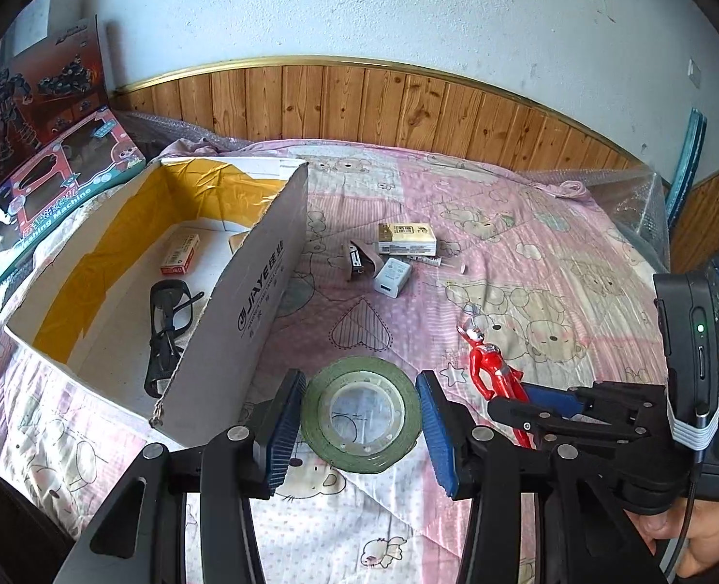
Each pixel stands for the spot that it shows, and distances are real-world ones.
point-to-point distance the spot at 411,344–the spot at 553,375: 181 millimeters.
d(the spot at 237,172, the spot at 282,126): 382 millimeters.
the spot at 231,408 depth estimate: 208 millimeters.
